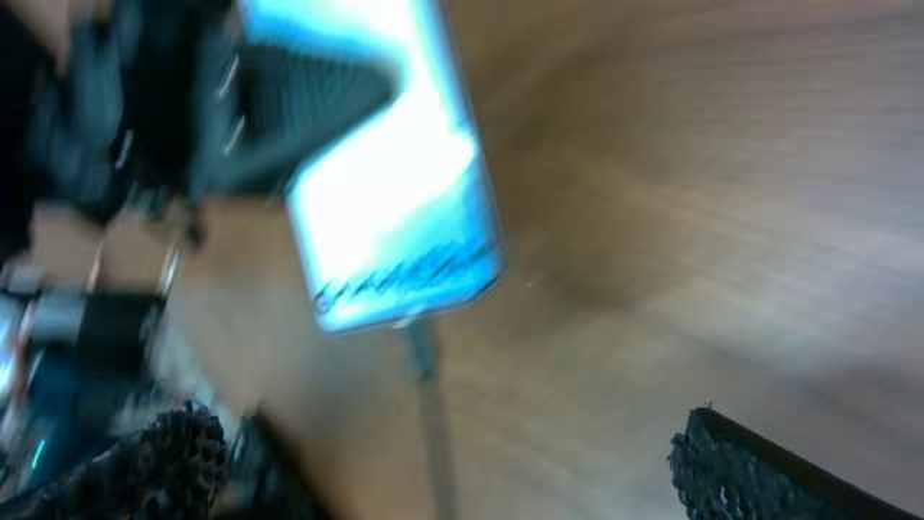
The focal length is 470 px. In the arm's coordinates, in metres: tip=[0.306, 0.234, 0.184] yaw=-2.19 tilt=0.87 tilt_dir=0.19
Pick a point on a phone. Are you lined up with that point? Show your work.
Phone: pixel (390, 201)
Spot straight below the gripper: (703, 365)
Error right in the image ~ -0.062 m
Error up in the image ~ 0.065 m
Image right, in the arm's axes = (cos(yaw), sin(yaw)) = (cos(-2.19), sin(-2.19)) = (-0.580, -0.814)
Image up, in the arm's axes = (-sin(yaw), cos(yaw)) = (0.814, -0.580)
Move = error right * image right + error up * image up = -0.062 * (-0.580, -0.814) + 0.065 * (0.814, -0.580) = (0.089, 0.013) m
Target = tip + move = (0.306, 0.234) + (0.089, 0.013) = (0.395, 0.247) m
Length of the move = sqrt(0.089**2 + 0.013**2) = 0.090 m
Lined up (within 0.02 m)? 0.090 >= 0.02, so no
